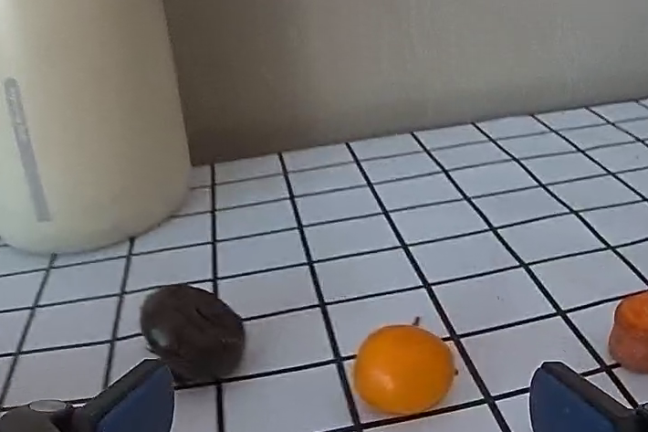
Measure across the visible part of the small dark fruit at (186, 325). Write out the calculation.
Real span ≈ 4.2 cm
Endpoints: (154, 291), (230, 372)
Apparent span = √((230 − 154)² + (372 − 291)²) = 111 px
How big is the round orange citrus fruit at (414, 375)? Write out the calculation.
Real span ≈ 3.3 cm
Endpoints: (360, 346), (445, 393)
Apparent span = √((445 − 360)² + (393 − 346)²) = 97 px
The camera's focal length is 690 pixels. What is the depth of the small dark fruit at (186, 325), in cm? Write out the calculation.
Distance = focal length × real span / apparent span = 690 × 4.2 / 111 = 26.1 cm
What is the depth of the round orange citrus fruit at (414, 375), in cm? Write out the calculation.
Distance = focal length × real span / apparent span = 690 × 3.3 / 97 = 23.5 cm
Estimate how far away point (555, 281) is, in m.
0.30
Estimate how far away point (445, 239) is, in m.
0.34
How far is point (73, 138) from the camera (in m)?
0.34
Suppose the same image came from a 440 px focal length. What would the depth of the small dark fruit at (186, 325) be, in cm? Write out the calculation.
Distance = focal length × real span / apparent span = 440 × 4.2 / 111 = 16.6 cm
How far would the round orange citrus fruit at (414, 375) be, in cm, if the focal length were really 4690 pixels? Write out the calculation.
Distance = focal length × real span / apparent span = 4690 × 3.3 / 97 = 159.6 cm
